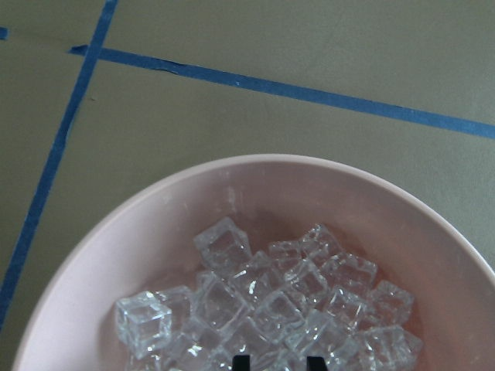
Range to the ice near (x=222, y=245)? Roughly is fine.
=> The ice near (x=222, y=245) sits about 20 cm away.
